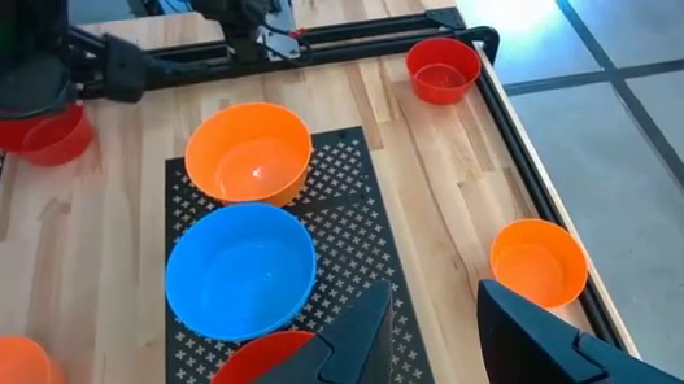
Q1. I need to know whether the orange bowl at (248, 147) is less than 20 centimeters from the hand's fingertips.
A. Yes
B. No
A1. B

Q2. Does reaching the blue bowl at (240, 273) mean moving the hand left or right?
A. right
B. left
A2. B

Q3. In the direction the gripper is pointing, how far off is the blue bowl at (240, 273)?
A. 25 centimeters
B. 36 centimeters
C. 53 centimeters
A3. A

